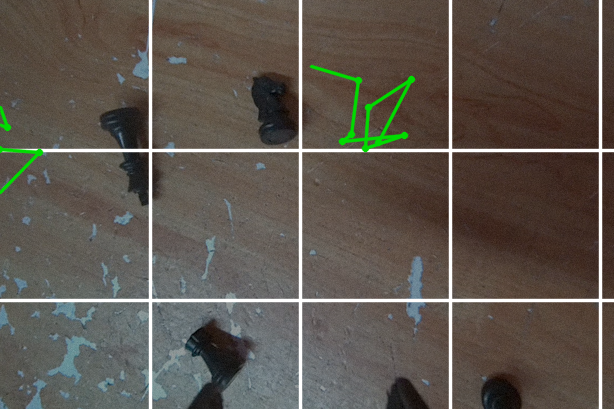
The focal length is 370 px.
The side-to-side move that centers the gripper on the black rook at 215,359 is 5 cm left.
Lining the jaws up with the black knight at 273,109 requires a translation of 2 cm left and 4 cm up.
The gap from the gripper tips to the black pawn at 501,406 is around 10 cm.
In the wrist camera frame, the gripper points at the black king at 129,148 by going up.
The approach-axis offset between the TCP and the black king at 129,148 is 11 cm.
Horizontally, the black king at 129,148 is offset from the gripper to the left.
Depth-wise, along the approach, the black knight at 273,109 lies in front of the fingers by 11 cm.
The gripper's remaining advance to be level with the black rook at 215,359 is 7 cm.
